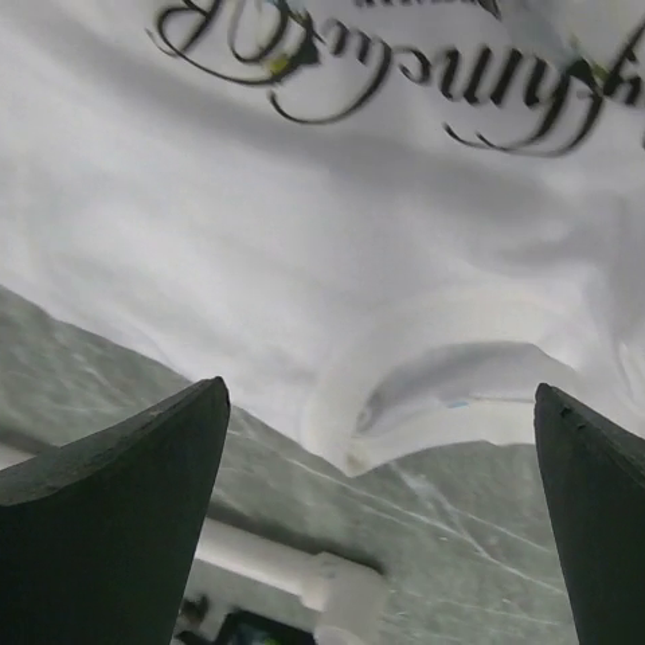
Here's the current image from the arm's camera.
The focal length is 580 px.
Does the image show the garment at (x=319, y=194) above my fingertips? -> yes
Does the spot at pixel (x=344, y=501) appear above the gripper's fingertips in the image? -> no
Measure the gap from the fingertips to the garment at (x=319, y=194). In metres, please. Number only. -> 0.098
